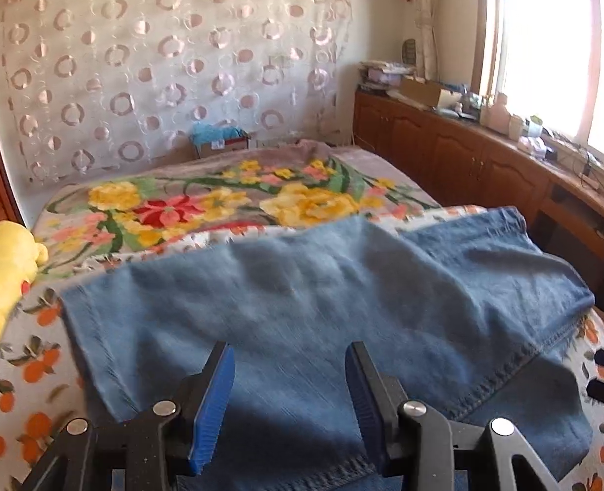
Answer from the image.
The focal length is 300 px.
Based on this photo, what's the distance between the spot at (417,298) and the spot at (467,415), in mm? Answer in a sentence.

Measured in 3D, the distance from the spot at (417,298) to the spot at (467,415) is 88 millimeters.

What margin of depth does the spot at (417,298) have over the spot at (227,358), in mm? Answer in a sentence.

Relative to the spot at (227,358), the spot at (417,298) is further back by 93 millimeters.

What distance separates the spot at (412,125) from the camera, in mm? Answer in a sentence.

The spot at (412,125) has a depth from the camera of 1609 millimeters.

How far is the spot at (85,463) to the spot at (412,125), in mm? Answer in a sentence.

The spot at (85,463) and the spot at (412,125) are 1877 millimeters apart.

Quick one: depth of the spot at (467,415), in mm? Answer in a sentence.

The spot at (467,415) sits 136 millimeters from the camera.

